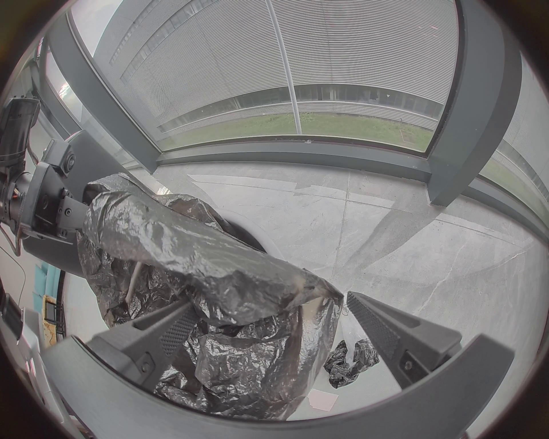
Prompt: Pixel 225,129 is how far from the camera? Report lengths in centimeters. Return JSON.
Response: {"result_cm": 55.4}

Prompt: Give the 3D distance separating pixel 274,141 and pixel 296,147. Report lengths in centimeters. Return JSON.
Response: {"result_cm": 10.4}

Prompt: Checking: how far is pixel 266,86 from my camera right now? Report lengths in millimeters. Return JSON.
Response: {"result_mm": 357}

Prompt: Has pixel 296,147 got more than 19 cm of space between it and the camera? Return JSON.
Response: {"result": true}

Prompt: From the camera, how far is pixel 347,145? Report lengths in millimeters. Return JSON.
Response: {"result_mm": 405}

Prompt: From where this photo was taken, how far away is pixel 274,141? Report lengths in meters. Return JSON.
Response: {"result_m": 0.506}

